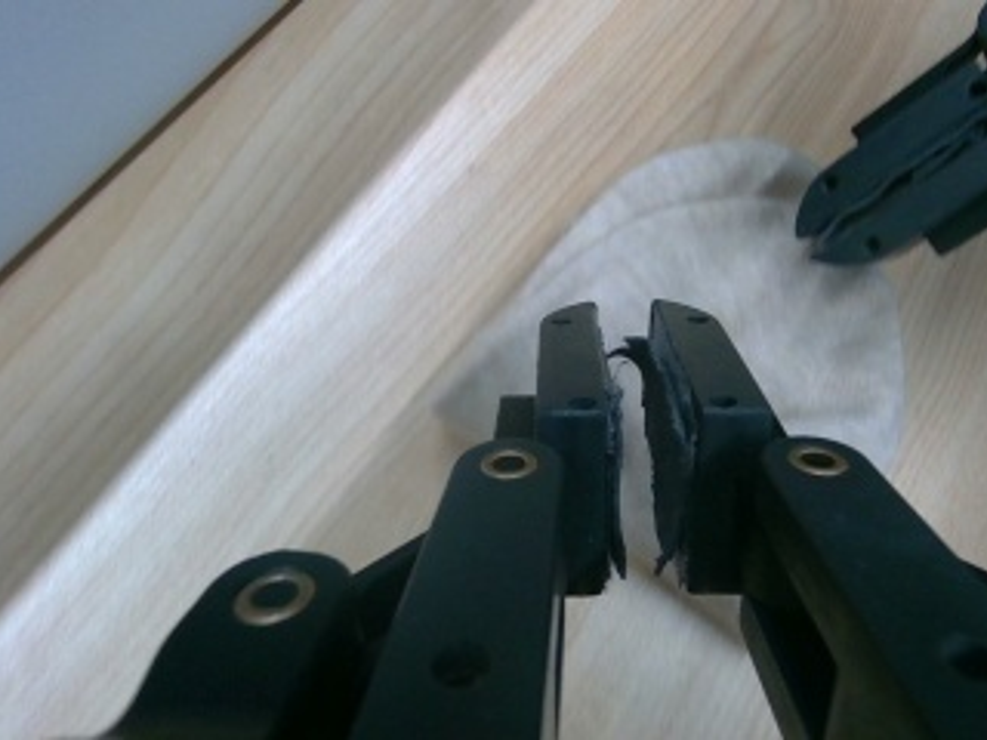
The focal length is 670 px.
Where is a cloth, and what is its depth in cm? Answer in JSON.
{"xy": [809, 356], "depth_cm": 14.4}
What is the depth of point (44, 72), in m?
0.115
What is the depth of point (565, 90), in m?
0.173
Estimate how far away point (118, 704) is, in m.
0.118
